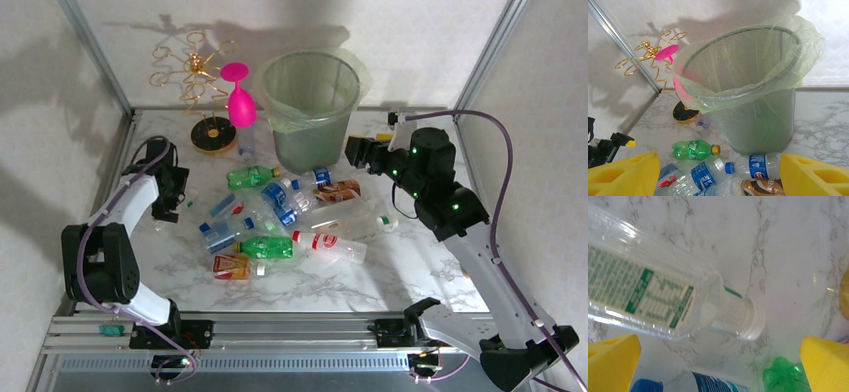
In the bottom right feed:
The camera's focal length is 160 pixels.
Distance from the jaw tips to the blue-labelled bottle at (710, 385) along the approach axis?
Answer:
0.033 m
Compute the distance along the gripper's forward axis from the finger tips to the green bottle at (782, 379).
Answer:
0.054 m
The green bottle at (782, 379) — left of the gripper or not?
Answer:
no
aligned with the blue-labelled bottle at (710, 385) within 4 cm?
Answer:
no
